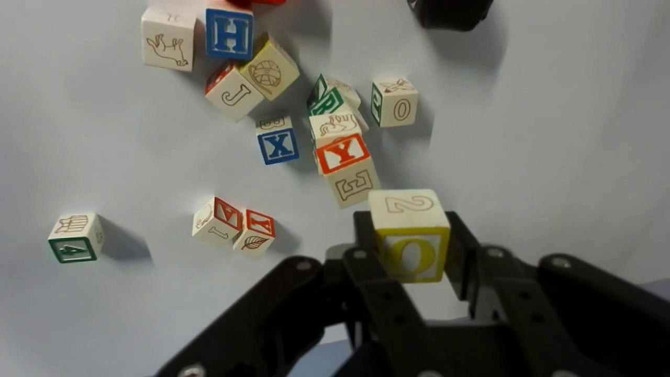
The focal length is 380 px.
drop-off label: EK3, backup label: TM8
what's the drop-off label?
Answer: the drop-off label is EK3.
Please determine how far apart the lone green-framed cube at pixel (74,240) and pixel (205,98) are. I need it in millimetres.
Answer: roughly 164 mm
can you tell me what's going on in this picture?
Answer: a black gripper is holding up a toy letter block while more letter blocks lie scattered below it.
Say which is nearer to the lens: pixel (647,304) or the lone green-framed cube at pixel (74,240).
Answer: pixel (647,304)
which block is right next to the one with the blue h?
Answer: the block with a brown animal drawing is right next to it, on its left.
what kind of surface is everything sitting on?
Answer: a plain, light-colored flat surface
